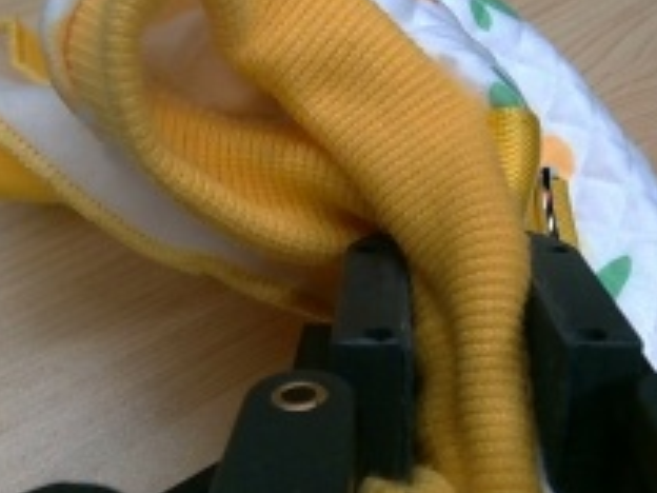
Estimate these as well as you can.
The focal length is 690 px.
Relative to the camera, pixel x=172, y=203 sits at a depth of 0.114 meters.
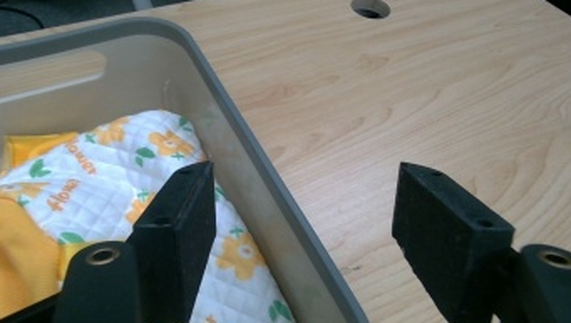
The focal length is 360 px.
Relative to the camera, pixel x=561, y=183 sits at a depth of 0.320 meters.
